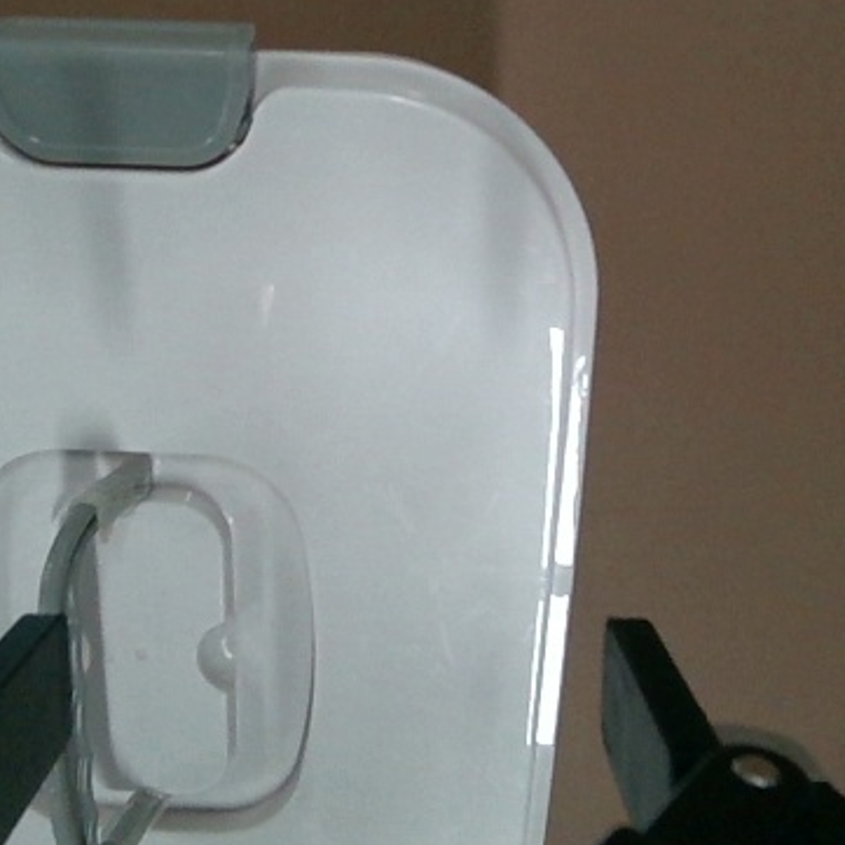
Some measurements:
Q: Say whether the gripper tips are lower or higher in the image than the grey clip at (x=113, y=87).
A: Lower.
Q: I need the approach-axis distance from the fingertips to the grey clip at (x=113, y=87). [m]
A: Approximately 0.051 m.
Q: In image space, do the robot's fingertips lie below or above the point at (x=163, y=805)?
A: Above.
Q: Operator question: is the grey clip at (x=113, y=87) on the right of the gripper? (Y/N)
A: N.
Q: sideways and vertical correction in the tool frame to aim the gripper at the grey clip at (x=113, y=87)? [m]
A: Left by 0.053 m, up by 0.112 m.
